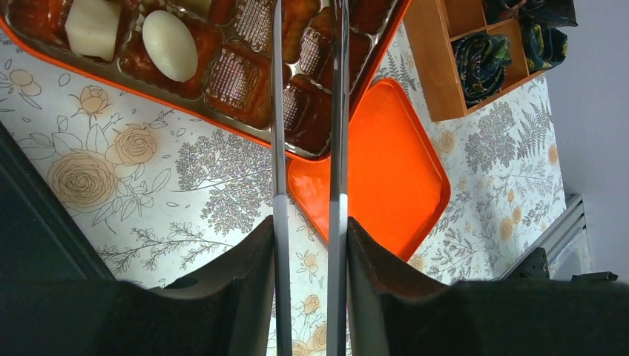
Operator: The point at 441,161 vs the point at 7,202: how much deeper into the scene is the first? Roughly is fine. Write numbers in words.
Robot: Twenty-three centimetres.
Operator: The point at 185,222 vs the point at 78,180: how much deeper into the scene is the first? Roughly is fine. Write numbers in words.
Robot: Four centimetres.
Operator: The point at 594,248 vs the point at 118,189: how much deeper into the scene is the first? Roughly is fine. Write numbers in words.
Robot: Forty-eight centimetres.
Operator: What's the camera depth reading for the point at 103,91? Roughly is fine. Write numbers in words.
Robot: Twenty-two centimetres.
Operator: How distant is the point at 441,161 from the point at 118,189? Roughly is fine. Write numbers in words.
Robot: Thirty-seven centimetres.
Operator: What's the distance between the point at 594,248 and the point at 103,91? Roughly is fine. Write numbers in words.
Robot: Ninety-three centimetres.
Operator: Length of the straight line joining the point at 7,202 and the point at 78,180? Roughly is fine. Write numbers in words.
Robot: Four centimetres.
